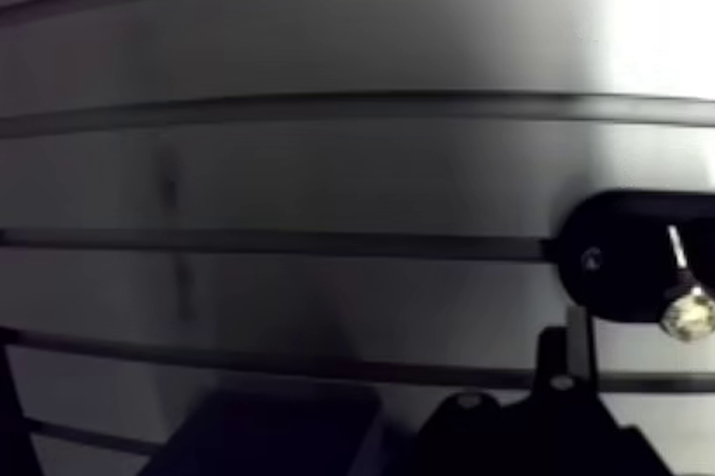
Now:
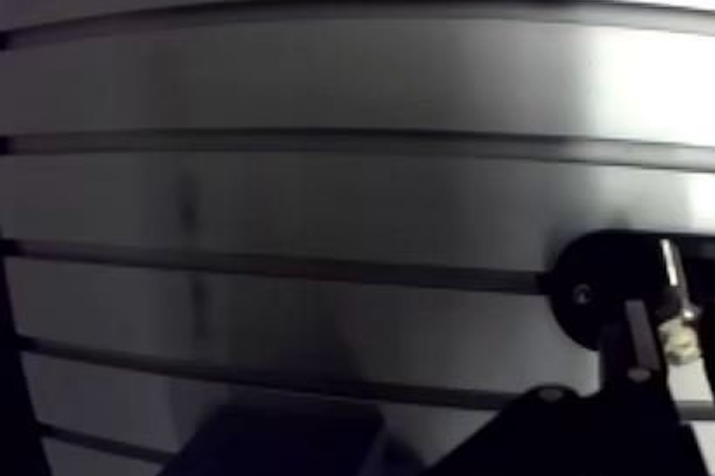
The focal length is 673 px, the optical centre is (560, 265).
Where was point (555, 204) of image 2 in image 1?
[560, 166]
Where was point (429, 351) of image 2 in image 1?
[429, 327]
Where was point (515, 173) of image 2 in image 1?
[516, 132]
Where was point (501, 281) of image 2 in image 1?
[504, 250]
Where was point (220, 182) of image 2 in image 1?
[203, 154]
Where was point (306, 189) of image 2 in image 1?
[293, 157]
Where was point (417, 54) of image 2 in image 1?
[409, 10]
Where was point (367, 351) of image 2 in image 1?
[362, 329]
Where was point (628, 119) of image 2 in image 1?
[636, 72]
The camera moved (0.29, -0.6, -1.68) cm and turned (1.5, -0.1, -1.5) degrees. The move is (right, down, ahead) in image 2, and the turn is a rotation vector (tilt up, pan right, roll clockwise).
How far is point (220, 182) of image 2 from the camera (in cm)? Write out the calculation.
In image 1: (203, 154)
Lens distortion: too large to triangulate
Depth by eye ≈ 23.9 cm
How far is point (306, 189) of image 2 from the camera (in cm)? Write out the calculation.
In image 1: (293, 157)
Lens distortion: too large to triangulate
Depth by eye ≈ 24.0 cm
